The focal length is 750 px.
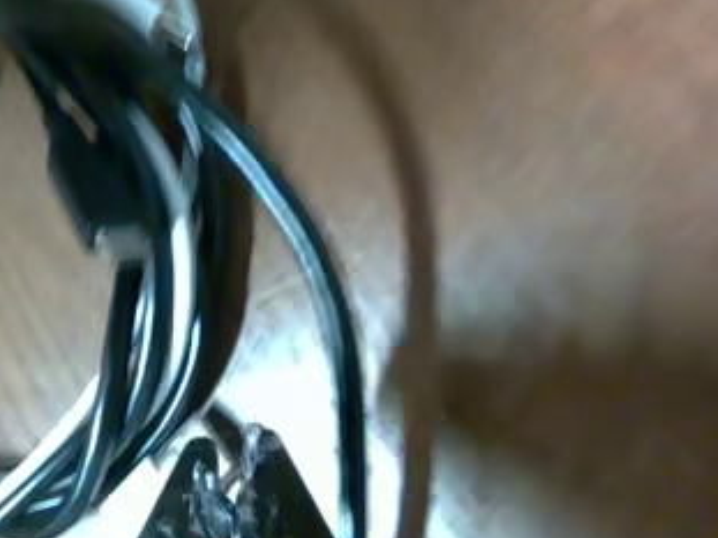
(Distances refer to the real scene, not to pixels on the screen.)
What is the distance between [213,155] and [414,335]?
4.3 centimetres

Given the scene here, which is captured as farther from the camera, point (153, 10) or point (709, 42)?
point (153, 10)

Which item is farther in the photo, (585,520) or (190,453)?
(585,520)

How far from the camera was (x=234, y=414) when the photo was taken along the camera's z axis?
126mm

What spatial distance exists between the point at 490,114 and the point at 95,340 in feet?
0.263

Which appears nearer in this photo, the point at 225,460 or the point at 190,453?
the point at 190,453

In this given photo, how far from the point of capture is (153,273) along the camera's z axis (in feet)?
0.387

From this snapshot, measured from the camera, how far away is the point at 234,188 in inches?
4.85

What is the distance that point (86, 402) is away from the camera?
13.0 cm

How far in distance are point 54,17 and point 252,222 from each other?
5.1 centimetres

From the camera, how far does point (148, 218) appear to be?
11.7 centimetres

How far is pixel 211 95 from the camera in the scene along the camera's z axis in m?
0.125

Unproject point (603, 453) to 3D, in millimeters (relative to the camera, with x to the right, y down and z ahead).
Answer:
(31, 24, 107)

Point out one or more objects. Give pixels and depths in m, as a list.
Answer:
- coil (128, 301): 0.120 m

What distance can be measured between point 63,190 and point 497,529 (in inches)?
3.28

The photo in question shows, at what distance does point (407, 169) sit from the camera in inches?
4.51

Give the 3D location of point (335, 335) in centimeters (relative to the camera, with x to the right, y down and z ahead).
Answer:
(-0.4, 1.0, 11.2)

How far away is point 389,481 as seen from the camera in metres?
0.117
